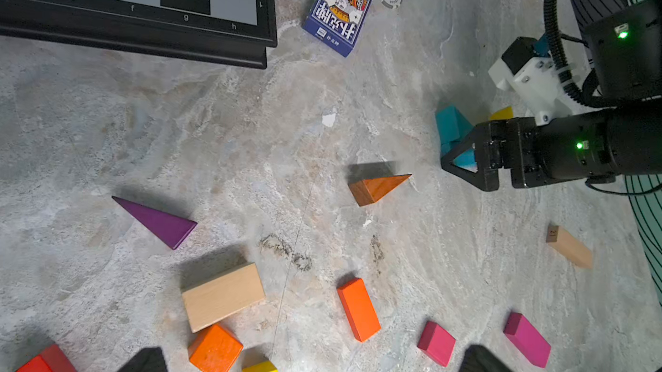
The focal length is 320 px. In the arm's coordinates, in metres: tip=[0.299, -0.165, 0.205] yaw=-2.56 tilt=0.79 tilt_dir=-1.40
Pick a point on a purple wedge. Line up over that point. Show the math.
Purple wedge: pixel (159, 222)
Where the gripper would land: (229, 300)
Offset right in the picture ~ -0.055 m
Offset up in the picture ~ 0.055 m
Picture right, in the arm's axes = (cos(yaw), sin(yaw)) = (cos(-2.56), sin(-2.56)) = (-0.836, -0.549)
Picture up, in the arm's axes = (-sin(yaw), cos(yaw)) = (0.549, -0.836)
Move = offset right * picture right + offset up * picture up = -0.055 * (-0.836, -0.549) + 0.055 * (0.549, -0.836) = (0.076, -0.016) m
New position = tip + move = (0.299, -0.165) + (0.076, -0.016) = (0.375, -0.181) m
Length of the move = sqrt(0.076**2 + (-0.016)**2) = 0.078 m
Lined up before moving (within 0.02 m)? 0.078 >= 0.02, so no
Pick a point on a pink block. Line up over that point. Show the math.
Pink block: pixel (437, 342)
Where the gripper would land: (229, 300)
Offset right in the picture ~ 0.217 m
Offset up in the picture ~ -0.049 m
Picture right, in the arm's axes = (cos(yaw), sin(yaw)) = (cos(-2.56), sin(-2.56)) = (-0.836, -0.549)
Picture up, in the arm's axes = (-sin(yaw), cos(yaw)) = (0.549, -0.836)
Move = offset right * picture right + offset up * picture up = 0.217 * (-0.836, -0.549) + (-0.049) * (0.549, -0.836) = (-0.208, -0.078) m
New position = tip + move = (0.299, -0.165) + (-0.208, -0.078) = (0.091, -0.243) m
Length of the move = sqrt((-0.208)**2 + (-0.078)**2) = 0.222 m
Lined up before moving (within 0.02 m)? 0.222 >= 0.02, so no
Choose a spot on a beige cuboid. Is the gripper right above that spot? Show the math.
Beige cuboid: pixel (223, 296)
Where the gripper would land: (229, 300)
Offset right in the picture ~ -0.004 m
Offset up in the picture ~ 0.004 m
Picture right, in the arm's axes = (cos(yaw), sin(yaw)) = (cos(-2.56), sin(-2.56)) = (-0.836, -0.549)
Picture up, in the arm's axes = (-sin(yaw), cos(yaw)) = (0.549, -0.836)
Move = offset right * picture right + offset up * picture up = -0.004 * (-0.836, -0.549) + 0.004 * (0.549, -0.836) = (0.006, -0.001) m
New position = tip + move = (0.299, -0.165) + (0.006, -0.001) = (0.305, -0.166) m
Length of the move = sqrt(0.006**2 + (-0.001)**2) = 0.006 m
Lined up (within 0.02 m)? 0.006 < 0.02, so yes
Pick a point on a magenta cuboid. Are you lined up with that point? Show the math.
Magenta cuboid: pixel (526, 339)
Where the gripper would land: (229, 300)
Offset right in the picture ~ 0.351 m
Offset up in the picture ~ -0.057 m
Picture right, in the arm's axes = (cos(yaw), sin(yaw)) = (cos(-2.56), sin(-2.56)) = (-0.836, -0.549)
Picture up, in the arm's axes = (-sin(yaw), cos(yaw)) = (0.549, -0.836)
Move = offset right * picture right + offset up * picture up = 0.351 * (-0.836, -0.549) + (-0.057) * (0.549, -0.836) = (-0.325, -0.145) m
New position = tip + move = (0.299, -0.165) + (-0.325, -0.145) = (-0.026, -0.310) m
Length of the move = sqrt((-0.325)**2 + (-0.145)**2) = 0.356 m
Lined up (within 0.02 m)? 0.356 >= 0.02, so no
